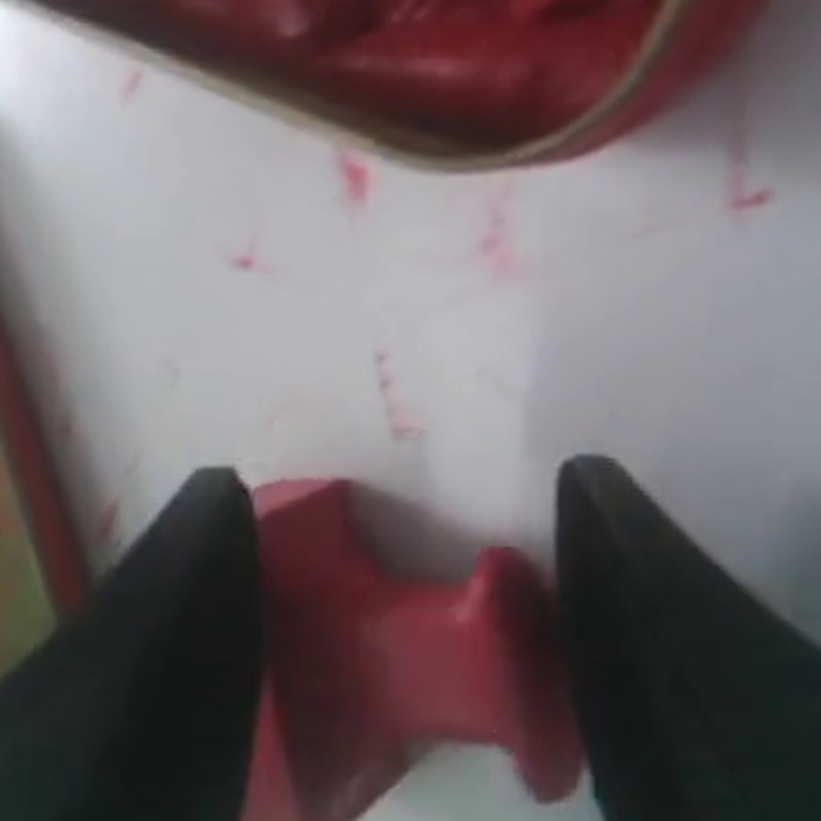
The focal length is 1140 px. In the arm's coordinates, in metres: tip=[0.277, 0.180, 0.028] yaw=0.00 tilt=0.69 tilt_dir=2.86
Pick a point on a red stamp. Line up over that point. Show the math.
Red stamp: at (394, 673)
Where the gripper would land: (414, 581)
Offset right in the image ≈ 0.000 m
Offset up in the image ≈ -0.010 m
Image right, in the arm's axes = (cos(yaw), sin(yaw)) = (cos(0.00), sin(0.00)) = (1.000, 0.000)
Image up, in the arm's axes = (-sin(yaw), cos(yaw)) = (0.000, 1.000)
Move = offset right · image right + offset up · image up = 0.000 · (1.000, 0.000) + (-0.010) · (0.000, 1.000) = (0.000, -0.010) m
Target = tip + move = (0.277, 0.180) + (0.000, -0.010) = (0.277, 0.170) m
Distance to move = √(0.000² + (-0.010)²) = 0.010 m
Lined up to begin with (within 0.02 m)? 0.010 < 0.02, so yes
